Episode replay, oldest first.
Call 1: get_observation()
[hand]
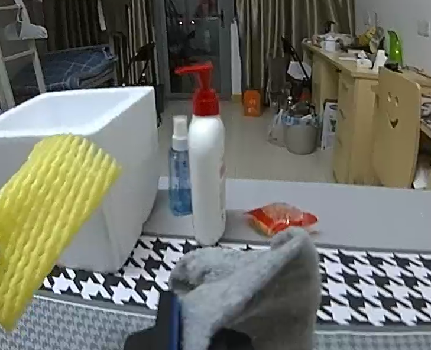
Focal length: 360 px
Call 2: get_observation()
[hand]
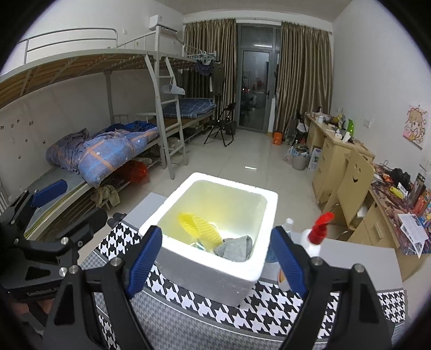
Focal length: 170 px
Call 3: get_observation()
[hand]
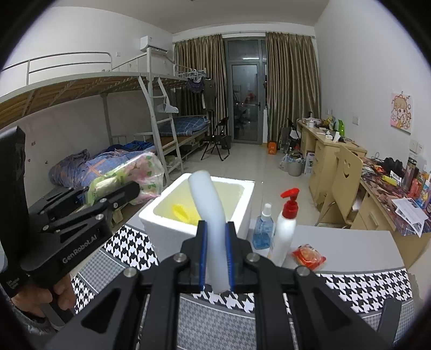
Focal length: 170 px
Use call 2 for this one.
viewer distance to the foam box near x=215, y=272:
0.17 m
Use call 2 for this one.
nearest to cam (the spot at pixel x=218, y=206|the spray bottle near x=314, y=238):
the spray bottle near x=314, y=238
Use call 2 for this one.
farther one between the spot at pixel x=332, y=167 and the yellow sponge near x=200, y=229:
the spot at pixel x=332, y=167
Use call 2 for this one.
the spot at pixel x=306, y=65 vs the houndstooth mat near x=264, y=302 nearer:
the houndstooth mat near x=264, y=302
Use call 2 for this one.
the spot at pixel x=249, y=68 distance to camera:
2.92 m
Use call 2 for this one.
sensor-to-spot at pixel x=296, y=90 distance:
2.67 m
